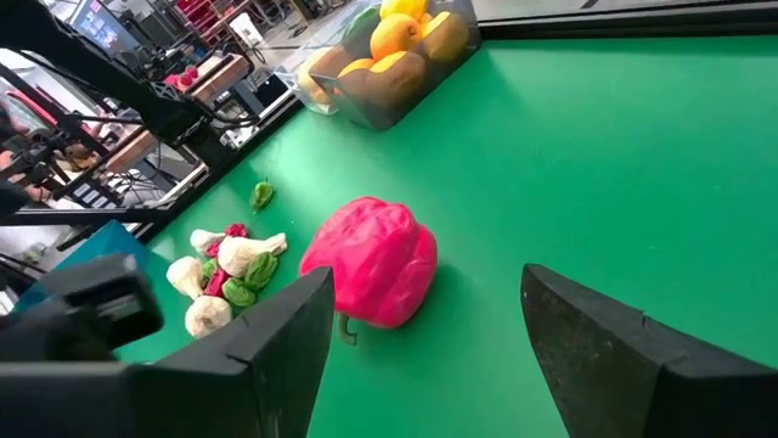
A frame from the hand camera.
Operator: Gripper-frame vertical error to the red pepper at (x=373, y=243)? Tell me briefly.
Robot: The gripper should go 0.042 m down.
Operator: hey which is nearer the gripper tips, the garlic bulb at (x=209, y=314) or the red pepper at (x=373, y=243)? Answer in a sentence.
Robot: The jaws are nearer to one of the garlic bulb at (x=209, y=314) and the red pepper at (x=373, y=243), namely the red pepper.
